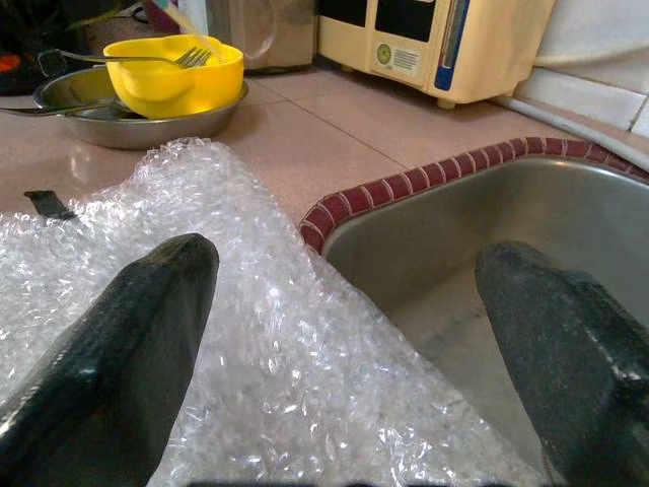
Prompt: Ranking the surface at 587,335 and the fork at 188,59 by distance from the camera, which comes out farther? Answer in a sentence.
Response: The more distant is the fork at 188,59.

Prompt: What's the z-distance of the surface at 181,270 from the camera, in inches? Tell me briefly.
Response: 3.1 inches or so.

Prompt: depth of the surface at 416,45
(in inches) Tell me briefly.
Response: Estimated at 15.0 inches.

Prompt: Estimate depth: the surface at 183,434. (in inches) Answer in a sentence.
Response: It's 4.0 inches away.

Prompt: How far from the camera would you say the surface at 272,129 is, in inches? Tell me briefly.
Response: About 14.0 inches.

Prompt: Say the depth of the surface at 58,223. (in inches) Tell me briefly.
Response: Close to 7.1 inches.

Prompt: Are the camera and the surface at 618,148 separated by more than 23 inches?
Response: no

